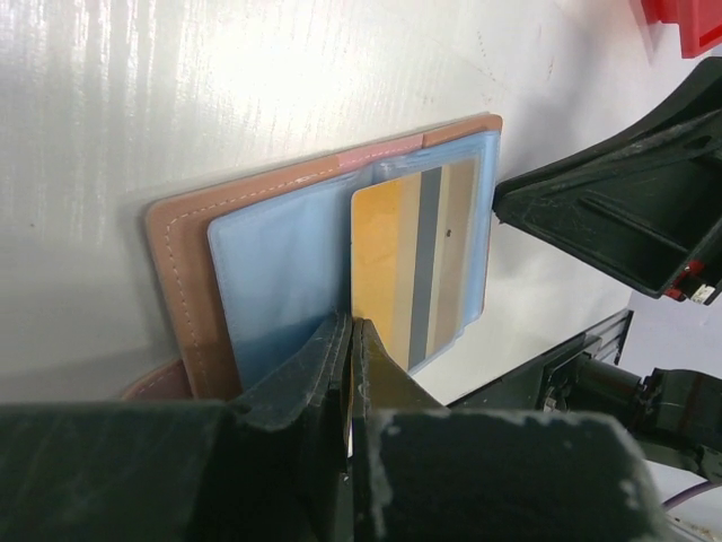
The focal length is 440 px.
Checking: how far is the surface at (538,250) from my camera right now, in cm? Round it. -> 29 centimetres.
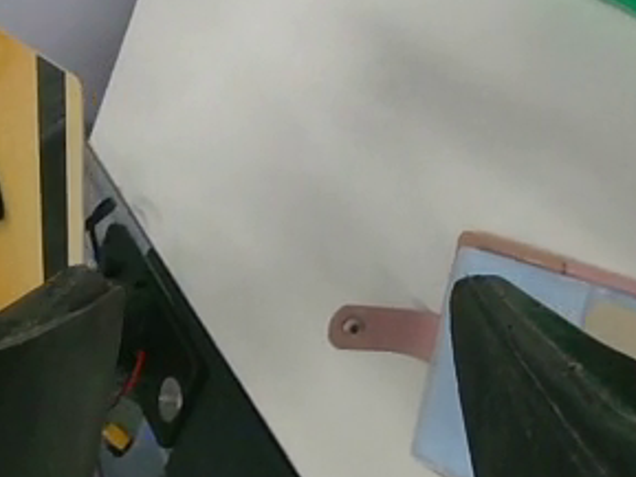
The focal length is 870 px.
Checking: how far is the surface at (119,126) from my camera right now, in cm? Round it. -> 73 centimetres.
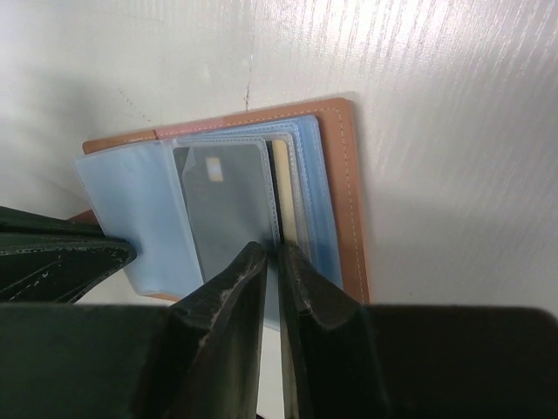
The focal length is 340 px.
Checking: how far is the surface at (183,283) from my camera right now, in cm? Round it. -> 19 centimetres.
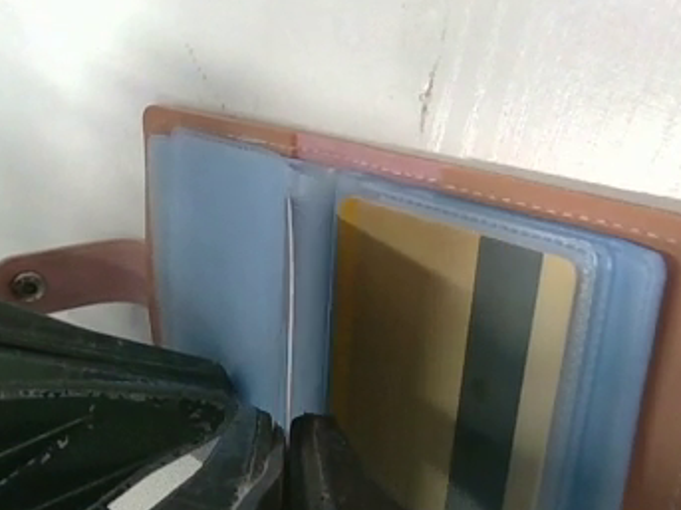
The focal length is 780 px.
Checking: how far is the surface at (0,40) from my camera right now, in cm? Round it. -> 27 centimetres.
